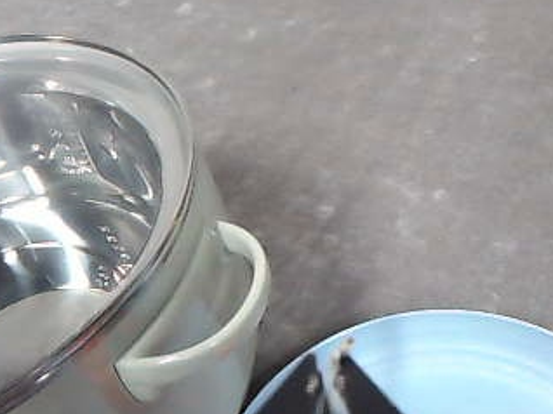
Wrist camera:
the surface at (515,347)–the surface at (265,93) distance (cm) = 28.7
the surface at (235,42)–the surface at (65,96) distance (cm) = 26.1
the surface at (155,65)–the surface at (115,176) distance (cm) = 24.8
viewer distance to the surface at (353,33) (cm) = 60.9
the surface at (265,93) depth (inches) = 22.7
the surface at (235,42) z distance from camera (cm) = 63.3
